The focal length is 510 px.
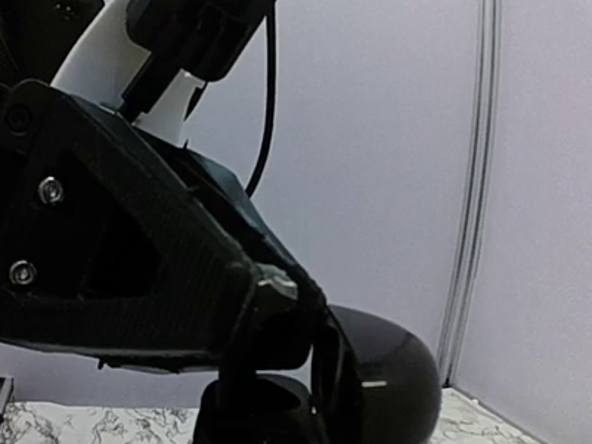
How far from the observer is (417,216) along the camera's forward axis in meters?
0.855

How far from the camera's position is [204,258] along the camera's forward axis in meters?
0.083

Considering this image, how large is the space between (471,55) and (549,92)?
18.4 cm

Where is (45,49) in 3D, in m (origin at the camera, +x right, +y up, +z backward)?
(-0.102, 0.071, -0.183)

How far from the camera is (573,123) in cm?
69.3

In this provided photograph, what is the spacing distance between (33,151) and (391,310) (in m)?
0.797

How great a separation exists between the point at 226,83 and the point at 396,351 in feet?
2.190

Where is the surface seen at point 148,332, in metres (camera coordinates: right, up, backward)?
(-0.026, -0.020, -0.085)

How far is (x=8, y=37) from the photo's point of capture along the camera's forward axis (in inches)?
7.01

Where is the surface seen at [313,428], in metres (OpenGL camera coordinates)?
(0.003, -0.034, -0.078)

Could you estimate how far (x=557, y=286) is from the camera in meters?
0.702

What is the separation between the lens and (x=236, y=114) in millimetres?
707

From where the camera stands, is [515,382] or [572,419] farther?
[515,382]

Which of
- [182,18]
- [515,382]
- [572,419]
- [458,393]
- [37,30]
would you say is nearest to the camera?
[182,18]

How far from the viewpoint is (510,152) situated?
824 millimetres

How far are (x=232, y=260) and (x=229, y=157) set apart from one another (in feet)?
2.101

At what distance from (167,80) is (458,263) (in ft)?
2.722

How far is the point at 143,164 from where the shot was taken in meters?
0.099

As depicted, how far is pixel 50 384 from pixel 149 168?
68.0cm

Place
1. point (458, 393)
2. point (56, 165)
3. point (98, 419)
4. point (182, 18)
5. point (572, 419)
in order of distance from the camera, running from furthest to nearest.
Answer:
point (458, 393) > point (572, 419) > point (98, 419) > point (182, 18) > point (56, 165)

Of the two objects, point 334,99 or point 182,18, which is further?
point 334,99

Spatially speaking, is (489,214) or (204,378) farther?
(489,214)

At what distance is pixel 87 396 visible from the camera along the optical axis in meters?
0.667
